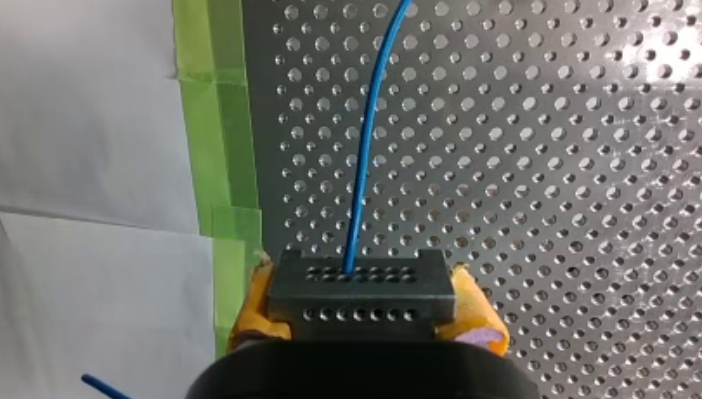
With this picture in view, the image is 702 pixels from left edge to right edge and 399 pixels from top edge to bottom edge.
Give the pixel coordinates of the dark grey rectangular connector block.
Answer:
[361,294]

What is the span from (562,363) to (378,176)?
20.5 centimetres

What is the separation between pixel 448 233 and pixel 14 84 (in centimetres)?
35.1

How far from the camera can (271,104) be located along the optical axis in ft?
1.24

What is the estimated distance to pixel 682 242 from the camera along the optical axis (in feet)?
1.19

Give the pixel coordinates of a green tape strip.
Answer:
[217,124]

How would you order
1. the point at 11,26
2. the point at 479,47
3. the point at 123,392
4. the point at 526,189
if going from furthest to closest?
the point at 123,392 > the point at 11,26 > the point at 526,189 > the point at 479,47

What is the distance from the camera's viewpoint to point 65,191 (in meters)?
0.43

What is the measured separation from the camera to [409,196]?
38.1 cm

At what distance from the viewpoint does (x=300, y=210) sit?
0.40m

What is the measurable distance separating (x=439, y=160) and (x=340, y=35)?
0.358ft

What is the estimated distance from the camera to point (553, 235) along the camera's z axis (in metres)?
0.37

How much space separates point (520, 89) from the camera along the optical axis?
0.35 metres

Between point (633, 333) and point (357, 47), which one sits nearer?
point (357, 47)

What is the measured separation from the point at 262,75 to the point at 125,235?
0.586ft

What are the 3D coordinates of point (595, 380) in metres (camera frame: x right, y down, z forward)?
(0.190, 0.141, 0.402)

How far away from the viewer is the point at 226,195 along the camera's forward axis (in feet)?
1.32

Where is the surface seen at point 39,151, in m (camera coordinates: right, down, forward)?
(-0.251, -0.038, 0.424)

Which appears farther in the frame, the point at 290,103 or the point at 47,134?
the point at 47,134
